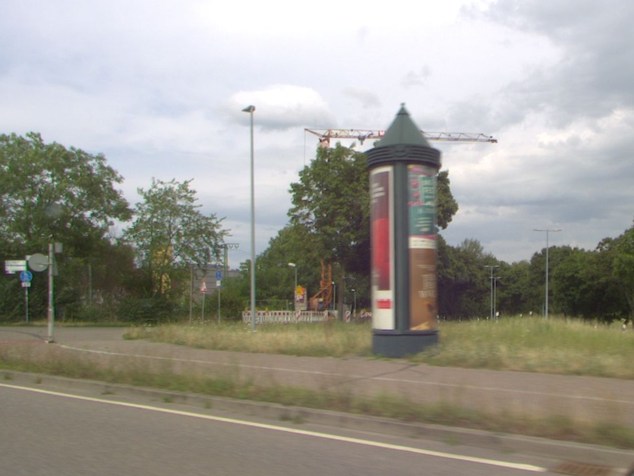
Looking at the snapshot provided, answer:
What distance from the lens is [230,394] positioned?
850cm

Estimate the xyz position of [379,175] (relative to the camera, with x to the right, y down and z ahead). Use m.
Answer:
(1.40, -1.31, 12.87)

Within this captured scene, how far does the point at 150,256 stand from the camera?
37703 mm

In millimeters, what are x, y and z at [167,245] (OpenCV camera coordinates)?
(-8712, 500, 36919)

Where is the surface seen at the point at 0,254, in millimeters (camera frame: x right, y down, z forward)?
(-17319, 1049, 36000)

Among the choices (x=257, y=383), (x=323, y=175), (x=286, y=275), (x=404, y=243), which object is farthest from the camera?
(x=286, y=275)

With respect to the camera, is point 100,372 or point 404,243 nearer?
point 100,372

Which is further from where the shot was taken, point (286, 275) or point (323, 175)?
point (286, 275)

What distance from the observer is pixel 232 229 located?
4305cm

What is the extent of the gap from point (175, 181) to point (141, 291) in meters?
7.24

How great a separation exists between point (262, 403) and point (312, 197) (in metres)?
33.6

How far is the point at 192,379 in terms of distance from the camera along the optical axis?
30.6ft

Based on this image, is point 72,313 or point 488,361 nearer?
point 488,361

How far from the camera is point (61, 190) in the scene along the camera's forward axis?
35.2 meters

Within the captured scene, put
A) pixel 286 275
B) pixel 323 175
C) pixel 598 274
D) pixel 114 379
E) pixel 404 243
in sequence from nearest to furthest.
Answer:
pixel 114 379
pixel 404 243
pixel 323 175
pixel 598 274
pixel 286 275

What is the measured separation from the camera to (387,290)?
41.0 ft

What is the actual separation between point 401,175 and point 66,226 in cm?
2826

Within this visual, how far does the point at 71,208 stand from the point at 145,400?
28.5 meters

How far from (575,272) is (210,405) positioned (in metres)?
67.7

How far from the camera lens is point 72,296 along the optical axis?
38.0 m

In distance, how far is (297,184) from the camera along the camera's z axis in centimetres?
3980

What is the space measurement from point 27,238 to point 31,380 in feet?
112

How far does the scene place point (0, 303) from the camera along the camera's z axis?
117 ft
